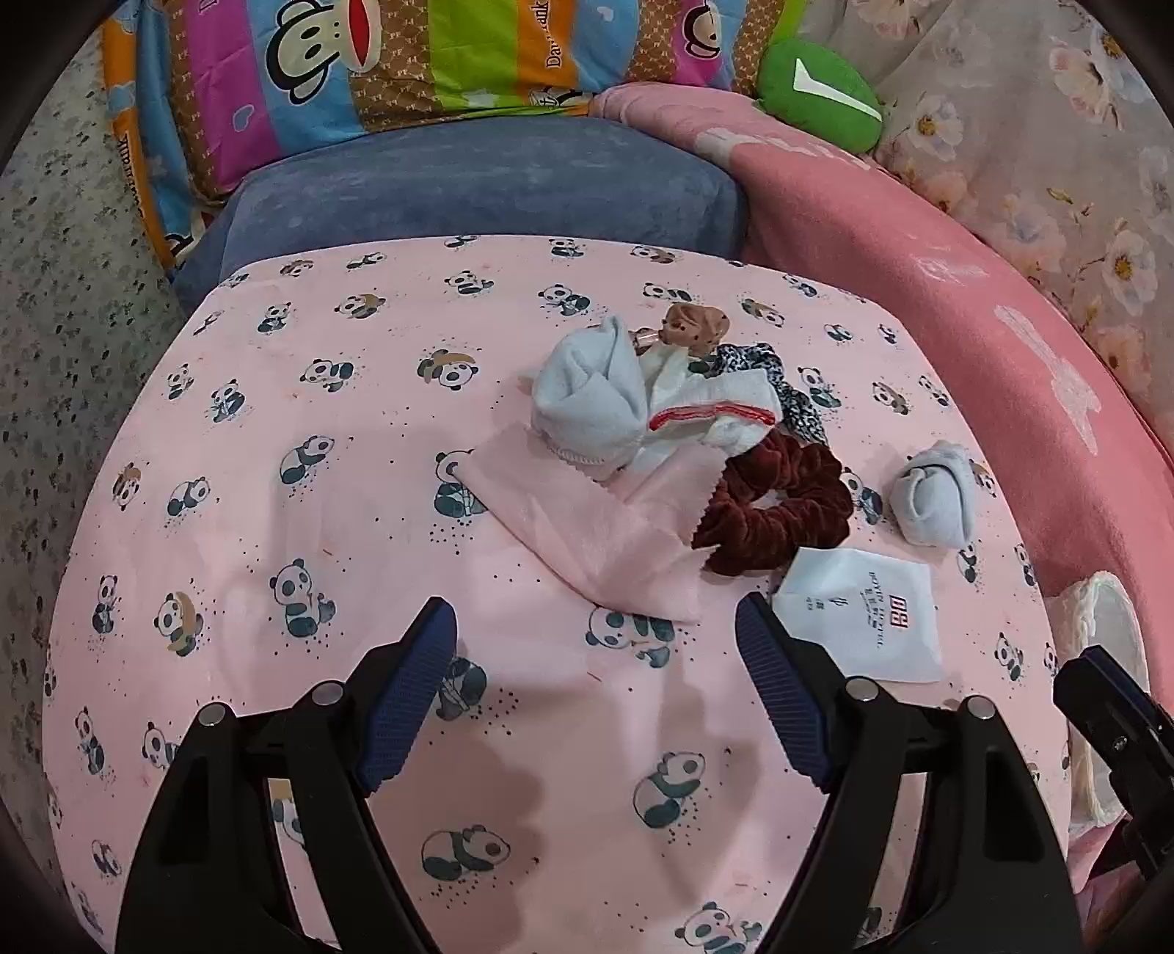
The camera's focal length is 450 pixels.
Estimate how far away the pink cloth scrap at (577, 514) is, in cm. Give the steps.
Real size ≈ 8.9 cm
Edges: (478, 498), (692, 533)
Size in the image = √((692 − 478)² + (533 − 498)²) = 217 px
Distance from the camera = focal length × real size ÷ size in the image = 450 × 8.9 ÷ 217 = 18.5 cm
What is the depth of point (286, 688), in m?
0.132
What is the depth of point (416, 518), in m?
0.181
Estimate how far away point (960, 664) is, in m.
0.170
